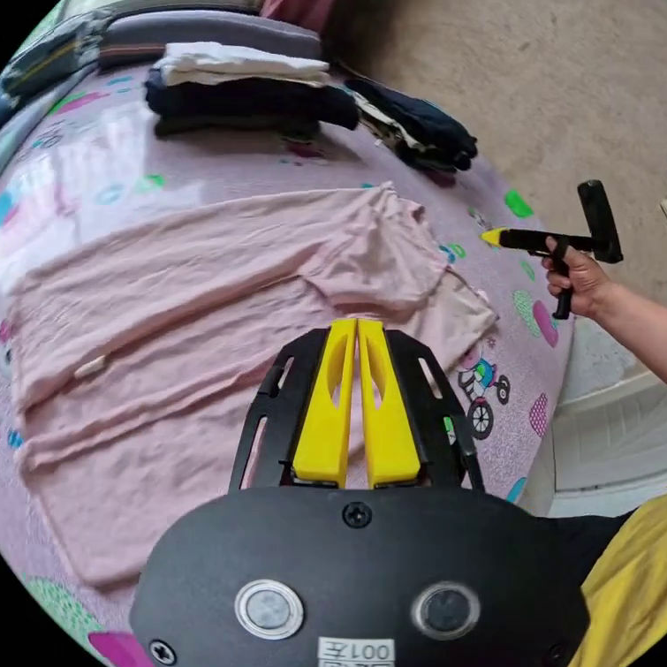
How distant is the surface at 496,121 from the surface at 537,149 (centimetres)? 18.4 centimetres
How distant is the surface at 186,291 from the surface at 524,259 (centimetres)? 80.6 centimetres
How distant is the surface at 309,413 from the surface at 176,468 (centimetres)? 15.3 centimetres
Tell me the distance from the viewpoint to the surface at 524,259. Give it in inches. 22.6 inches
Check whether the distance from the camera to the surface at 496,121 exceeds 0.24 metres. yes
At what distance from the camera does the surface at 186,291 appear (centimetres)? 20.8 centimetres
